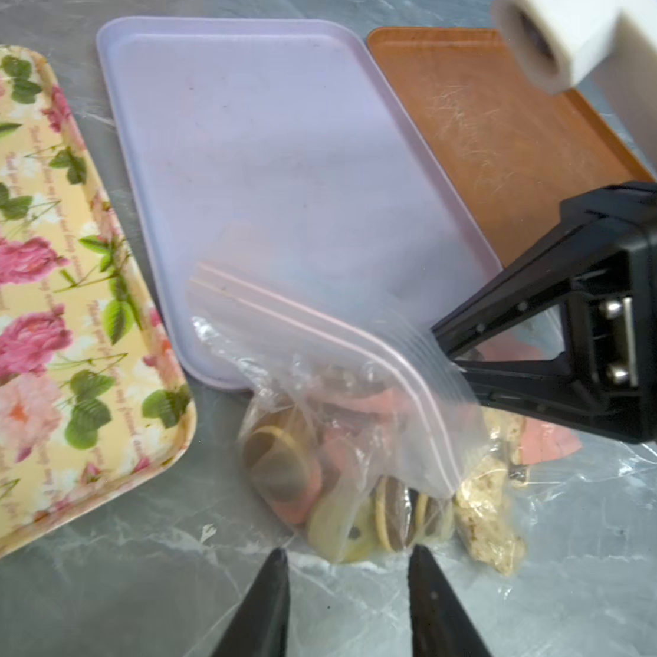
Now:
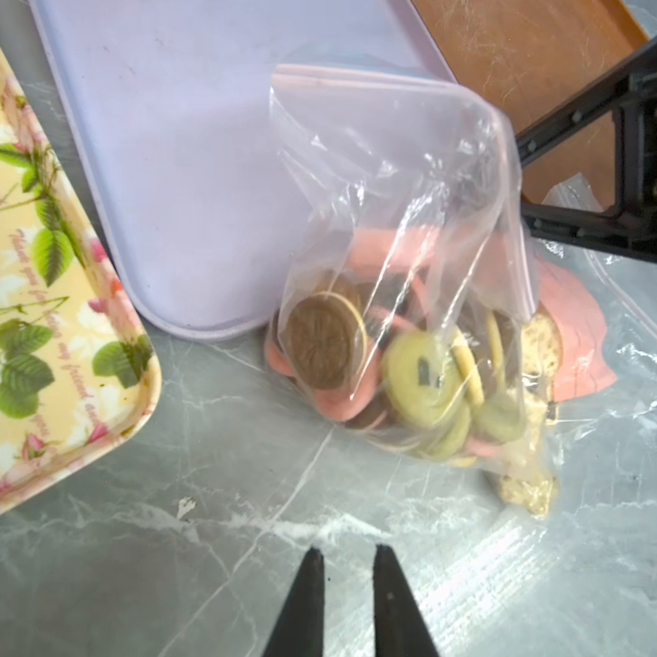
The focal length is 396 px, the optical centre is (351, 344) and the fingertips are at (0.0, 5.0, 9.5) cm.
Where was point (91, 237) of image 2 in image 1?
[150, 307]
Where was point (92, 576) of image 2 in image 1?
[127, 587]
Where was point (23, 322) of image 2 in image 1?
[92, 373]
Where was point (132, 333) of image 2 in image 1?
[175, 383]
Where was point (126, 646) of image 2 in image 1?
[150, 652]
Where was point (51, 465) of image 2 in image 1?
[103, 489]
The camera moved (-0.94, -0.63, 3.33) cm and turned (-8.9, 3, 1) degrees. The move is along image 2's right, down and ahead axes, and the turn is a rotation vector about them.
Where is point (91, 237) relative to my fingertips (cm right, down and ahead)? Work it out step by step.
Match in image 1: (150, 307)
Lens distortion: small
Without the rotation = (150, 307) rotated by (8.9, -3, -1) degrees = (116, 245)
Parallax in x = 116 - 91 = 25 px
Pixels from centre = 116 - 351 = -235 px
Depth = (focal length * move right - pixels from centre * move ahead) / parallax = (396 * (-0.94) - (-235) * 3.33) / 25 = (-372.24 - (-782.55)) / 25 = 410.31 / 25 = 16.4 cm
Right of the camera ≈ -10.8 cm
Down from the camera ≈ -4.1 cm
From the fingertips = (right, down, depth) - fingertips = (-10.8, -4.1, 16.4) - (0.0, 5.0, 9.5) = (-10.8, -9.1, 6.9) cm
Between the fingers? no
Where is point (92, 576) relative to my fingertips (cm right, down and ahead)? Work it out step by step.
Match in image 1: (127, 587)
Lens distortion: small
Without the rotation = (127, 587) rotated by (8.9, -3, -1) degrees = (122, 519)
Parallax in y = 519 - 576 = -57 px
Pixels from centre = 519 - 344 = 175 px
Depth = (focal length * move down - pixels from centre * move ahead) / parallax = (396 * (-0.63) - 175 * 3.33) / (-57) = (-249.48 - 582.75) / (-57) = -832.23 / (-57) = 14.6 cm
Right of the camera ≈ -9.6 cm
Down from the camera ≈ 8.0 cm
From the fingertips = (right, down, depth) - fingertips = (-9.6, 8.0, 14.6) - (0.0, 5.0, 9.5) = (-9.6, 3.0, 5.1) cm
Between the fingers? no
